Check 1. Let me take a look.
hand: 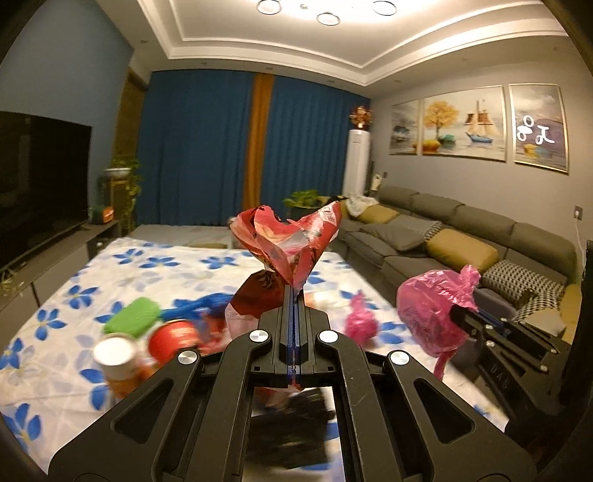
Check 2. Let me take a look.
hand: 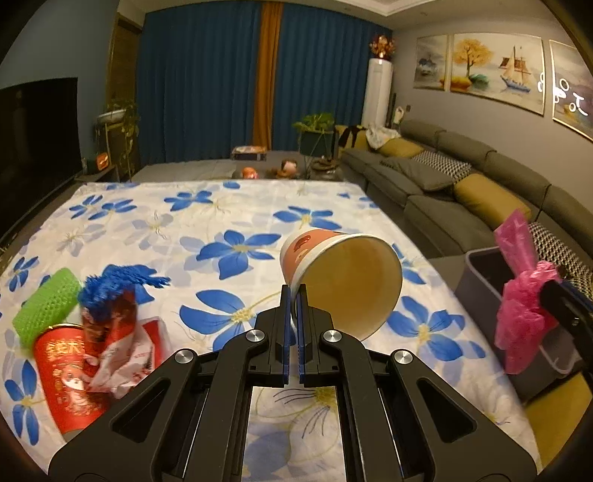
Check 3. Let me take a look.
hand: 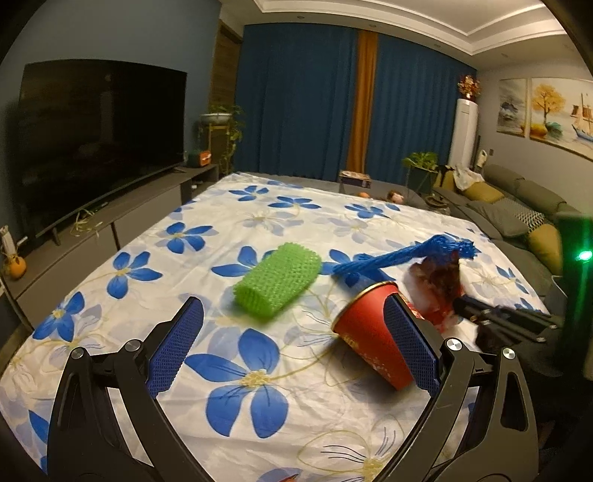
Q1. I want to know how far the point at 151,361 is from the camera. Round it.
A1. About 6 centimetres.

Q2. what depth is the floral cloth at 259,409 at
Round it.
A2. About 13 centimetres.

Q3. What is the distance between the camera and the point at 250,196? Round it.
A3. About 52 centimetres.

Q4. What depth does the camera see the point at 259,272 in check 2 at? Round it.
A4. About 26 centimetres.

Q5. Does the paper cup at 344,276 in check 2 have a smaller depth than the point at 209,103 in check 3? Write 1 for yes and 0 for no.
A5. 1

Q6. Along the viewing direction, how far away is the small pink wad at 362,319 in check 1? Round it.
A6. About 35 centimetres.

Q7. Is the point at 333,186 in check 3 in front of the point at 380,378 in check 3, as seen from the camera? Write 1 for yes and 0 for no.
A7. 0

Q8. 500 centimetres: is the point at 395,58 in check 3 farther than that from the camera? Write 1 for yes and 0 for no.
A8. 0

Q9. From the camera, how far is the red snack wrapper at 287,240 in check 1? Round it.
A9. About 14 centimetres.

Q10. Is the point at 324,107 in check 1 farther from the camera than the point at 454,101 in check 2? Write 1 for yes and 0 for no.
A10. 1

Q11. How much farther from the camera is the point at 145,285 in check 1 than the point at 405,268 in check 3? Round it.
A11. 11 centimetres.

